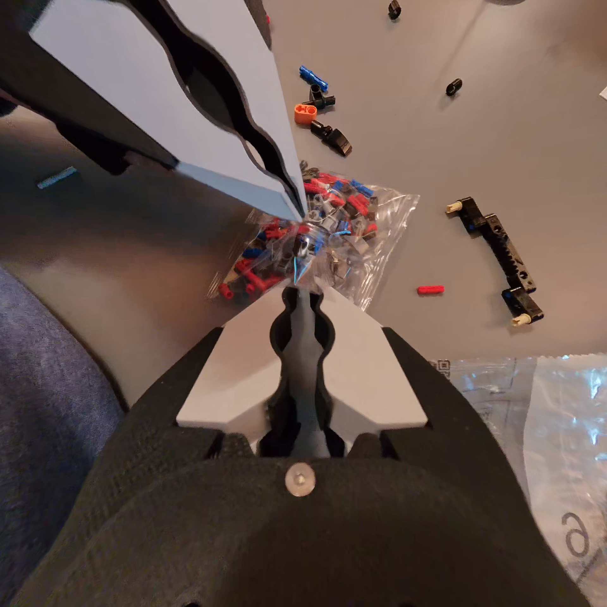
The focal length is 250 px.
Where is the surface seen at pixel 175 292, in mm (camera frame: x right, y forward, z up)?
(-76, 152, 7)

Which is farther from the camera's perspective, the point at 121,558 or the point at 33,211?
the point at 33,211

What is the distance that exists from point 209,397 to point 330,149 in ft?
0.577

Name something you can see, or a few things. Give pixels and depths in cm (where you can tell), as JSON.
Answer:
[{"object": "large clear bag", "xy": [542, 443]}, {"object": "blue pin", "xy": [312, 76], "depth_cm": 18.1}, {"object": "orange connector", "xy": [305, 113], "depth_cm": 17.1}, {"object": "loose red pin", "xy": [430, 289], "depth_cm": 15.4}]

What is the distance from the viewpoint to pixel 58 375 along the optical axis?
0.118 m

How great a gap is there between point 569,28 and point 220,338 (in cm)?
36.0

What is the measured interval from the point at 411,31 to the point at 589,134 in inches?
6.07

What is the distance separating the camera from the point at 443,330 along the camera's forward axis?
0.154m

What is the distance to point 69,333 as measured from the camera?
13.1 cm

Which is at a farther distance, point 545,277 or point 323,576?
point 545,277

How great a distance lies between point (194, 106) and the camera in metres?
0.088

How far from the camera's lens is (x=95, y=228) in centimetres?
15.7

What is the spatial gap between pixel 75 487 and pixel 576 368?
24.0cm

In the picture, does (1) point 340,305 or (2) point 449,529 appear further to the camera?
(1) point 340,305

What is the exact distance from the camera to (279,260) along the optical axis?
13.7 cm

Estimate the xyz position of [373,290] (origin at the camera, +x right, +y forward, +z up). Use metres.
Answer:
(0.043, 0.157, 0.008)

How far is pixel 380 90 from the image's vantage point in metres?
0.188

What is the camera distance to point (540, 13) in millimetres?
209
